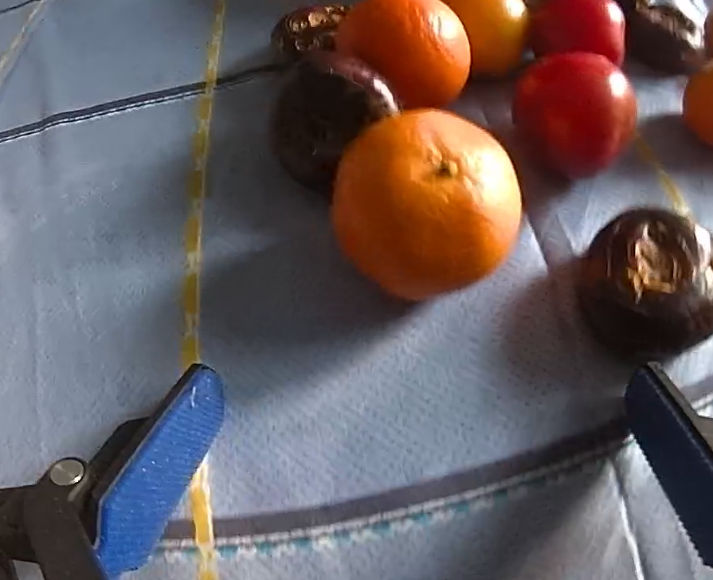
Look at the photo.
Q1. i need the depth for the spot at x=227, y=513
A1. 10.7 centimeters.

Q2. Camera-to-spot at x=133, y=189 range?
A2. 16.1 centimeters.

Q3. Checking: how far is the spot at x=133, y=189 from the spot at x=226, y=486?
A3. 10.7 centimeters.

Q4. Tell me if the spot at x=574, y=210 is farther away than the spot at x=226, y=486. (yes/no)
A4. Yes.

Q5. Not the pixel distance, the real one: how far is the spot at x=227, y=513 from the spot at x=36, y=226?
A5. 12.7 centimeters.

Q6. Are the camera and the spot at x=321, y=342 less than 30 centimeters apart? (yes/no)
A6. Yes.

